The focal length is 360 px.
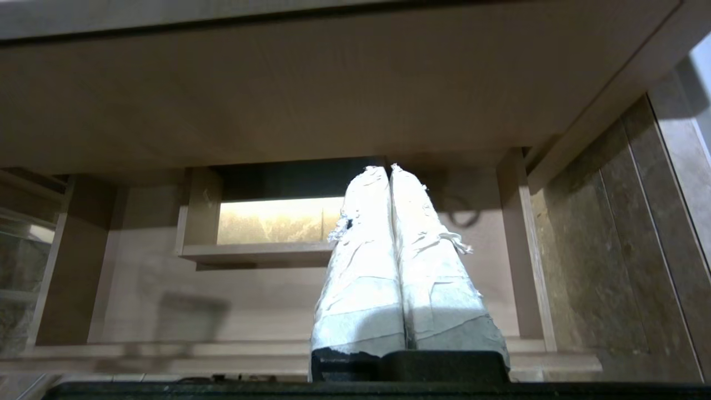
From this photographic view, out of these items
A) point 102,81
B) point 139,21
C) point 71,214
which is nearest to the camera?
point 139,21

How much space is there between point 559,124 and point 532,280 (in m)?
0.27

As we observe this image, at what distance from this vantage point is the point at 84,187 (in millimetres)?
770

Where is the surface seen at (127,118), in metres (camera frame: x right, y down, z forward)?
(-0.321, -0.118, 0.496)

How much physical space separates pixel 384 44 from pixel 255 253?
466mm

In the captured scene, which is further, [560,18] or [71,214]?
[71,214]

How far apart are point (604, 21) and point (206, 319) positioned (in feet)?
2.69

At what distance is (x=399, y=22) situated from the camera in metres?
0.34

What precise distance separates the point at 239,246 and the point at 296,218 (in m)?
0.18

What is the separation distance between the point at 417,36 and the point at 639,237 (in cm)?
45.6

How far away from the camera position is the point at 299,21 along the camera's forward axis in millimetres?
335

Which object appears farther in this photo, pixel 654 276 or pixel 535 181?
pixel 535 181

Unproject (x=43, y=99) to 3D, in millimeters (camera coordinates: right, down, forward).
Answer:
(-394, -129, 444)

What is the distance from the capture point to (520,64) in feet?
1.36

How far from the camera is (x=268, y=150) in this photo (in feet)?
2.02

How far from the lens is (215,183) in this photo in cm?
83.7

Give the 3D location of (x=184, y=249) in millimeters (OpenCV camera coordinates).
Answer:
(-336, 91, 691)

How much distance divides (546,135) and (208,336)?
76.4 cm

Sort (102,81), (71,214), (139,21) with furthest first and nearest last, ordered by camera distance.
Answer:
(71,214)
(102,81)
(139,21)

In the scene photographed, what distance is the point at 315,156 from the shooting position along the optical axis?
65.1 centimetres

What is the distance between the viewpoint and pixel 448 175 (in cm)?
82.3

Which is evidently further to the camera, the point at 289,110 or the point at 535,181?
the point at 535,181

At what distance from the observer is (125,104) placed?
462 millimetres
